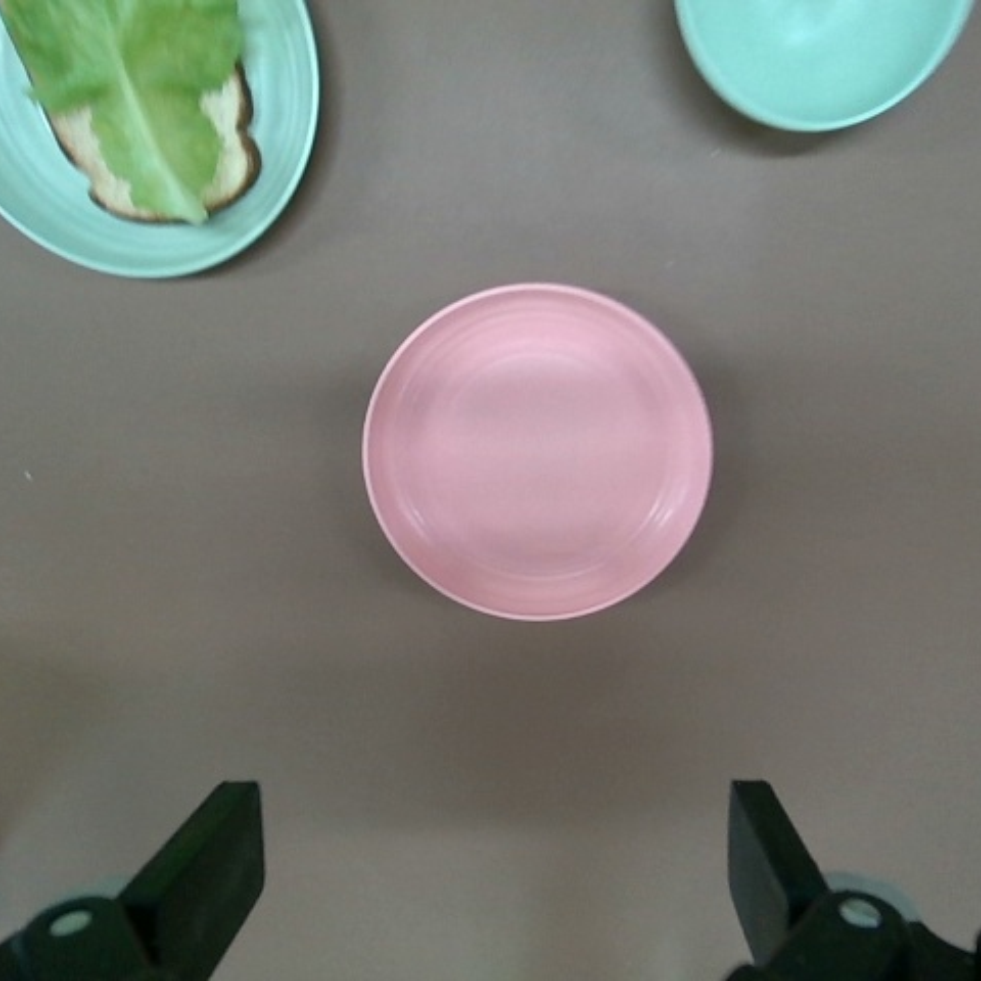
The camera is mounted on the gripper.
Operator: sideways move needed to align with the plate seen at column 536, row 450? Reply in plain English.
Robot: The arm's lateral step to align the jaws with the plate is 3 millimeters to the right.
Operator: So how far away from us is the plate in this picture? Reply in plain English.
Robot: The plate sits 473 millimeters from the camera.
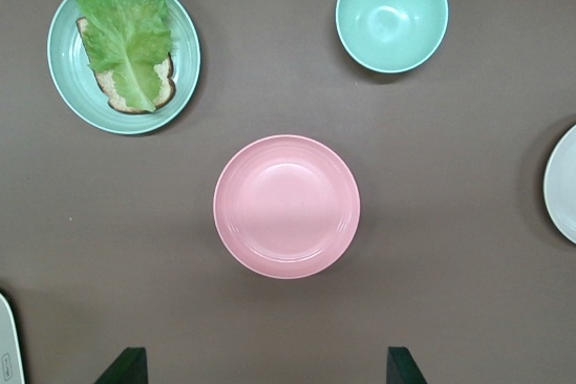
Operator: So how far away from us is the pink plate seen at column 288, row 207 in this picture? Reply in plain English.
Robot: The pink plate sits 573 millimeters from the camera.
